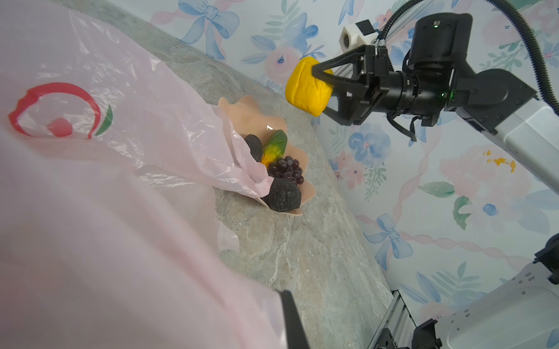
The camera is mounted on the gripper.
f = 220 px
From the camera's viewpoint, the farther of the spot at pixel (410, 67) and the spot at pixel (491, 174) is the spot at pixel (491, 174).
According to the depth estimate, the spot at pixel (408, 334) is 60.9 centimeters from the camera.
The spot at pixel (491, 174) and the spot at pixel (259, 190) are 67.2 centimeters apart.
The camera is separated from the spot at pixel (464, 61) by 29.6 centimeters.
